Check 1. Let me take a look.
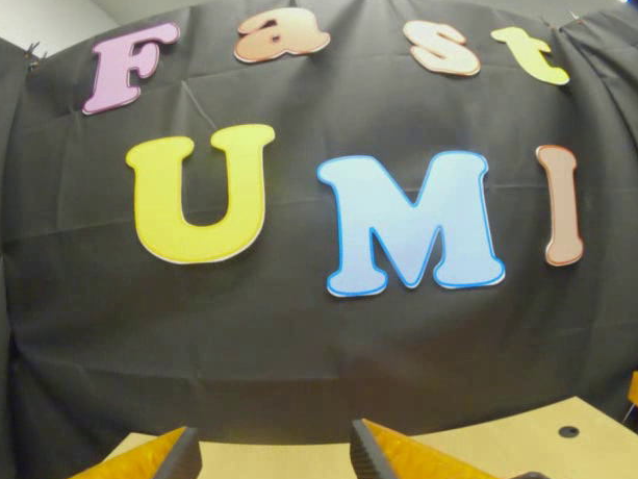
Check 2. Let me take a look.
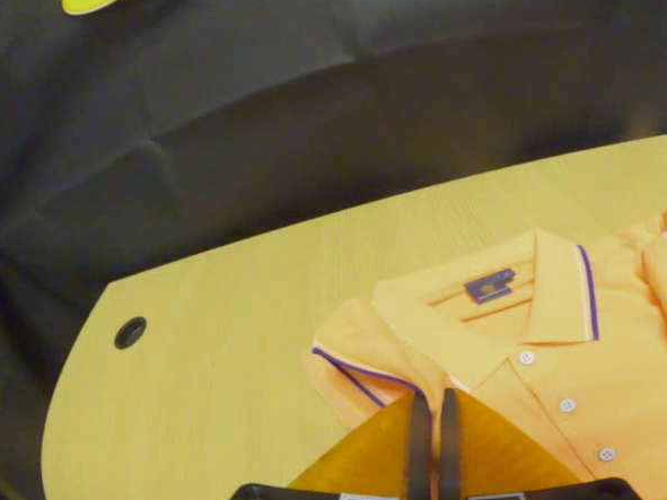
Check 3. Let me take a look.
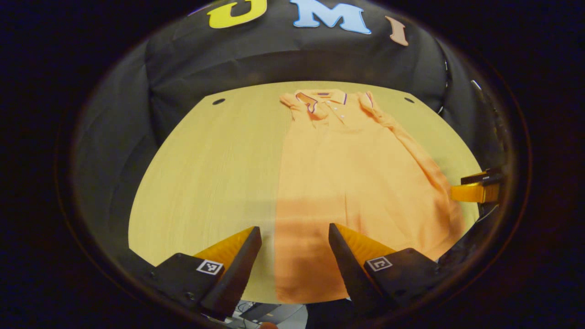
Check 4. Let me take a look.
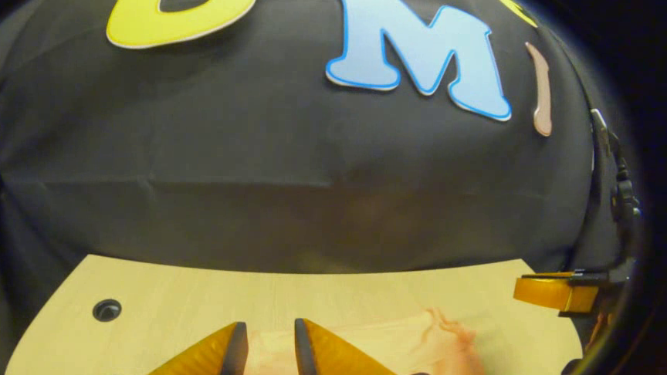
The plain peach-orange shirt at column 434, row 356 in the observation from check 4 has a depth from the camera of 0.271 m.
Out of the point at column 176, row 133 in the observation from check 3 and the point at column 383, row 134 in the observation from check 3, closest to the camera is the point at column 383, row 134 in the observation from check 3.
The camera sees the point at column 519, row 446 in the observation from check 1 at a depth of 0.487 m.
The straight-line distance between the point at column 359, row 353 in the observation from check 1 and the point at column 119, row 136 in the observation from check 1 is 0.948 m.
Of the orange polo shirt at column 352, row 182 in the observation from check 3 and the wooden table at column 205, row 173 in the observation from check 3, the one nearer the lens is the orange polo shirt.
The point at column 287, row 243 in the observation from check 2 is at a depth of 0.443 m.
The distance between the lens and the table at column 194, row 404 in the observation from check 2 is 0.273 m.
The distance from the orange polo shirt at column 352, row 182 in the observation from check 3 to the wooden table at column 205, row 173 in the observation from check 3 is 0.281 m.
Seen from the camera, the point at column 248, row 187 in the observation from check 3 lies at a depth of 0.237 m.
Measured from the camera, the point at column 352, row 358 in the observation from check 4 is 0.086 m away.
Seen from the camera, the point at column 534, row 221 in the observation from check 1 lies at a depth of 0.729 m.
